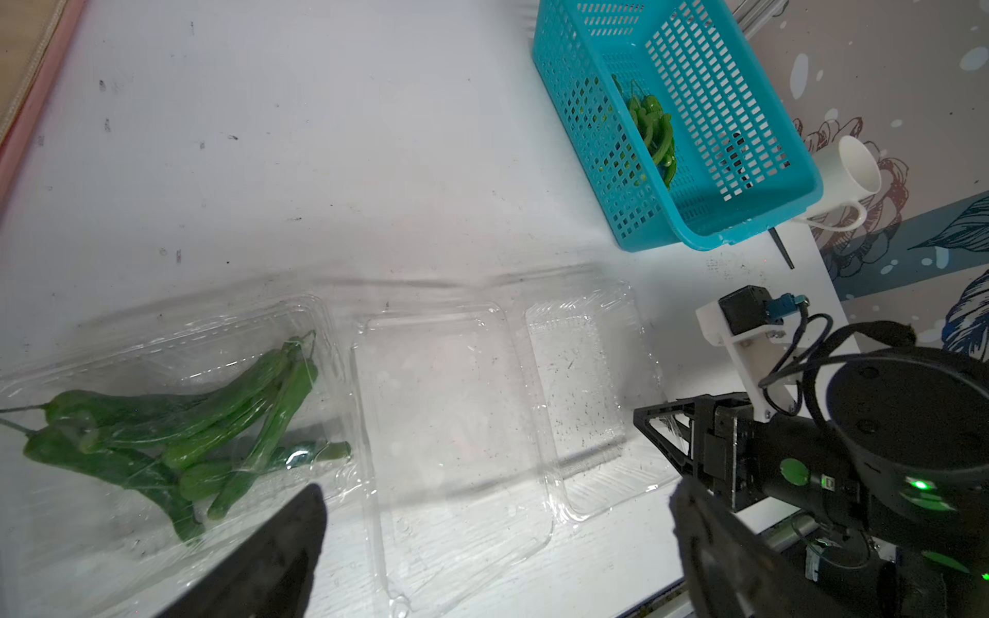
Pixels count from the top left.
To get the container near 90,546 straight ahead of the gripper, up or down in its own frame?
down

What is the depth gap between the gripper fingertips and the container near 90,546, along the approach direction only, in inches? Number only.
2.5

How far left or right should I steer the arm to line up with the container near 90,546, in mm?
left 248

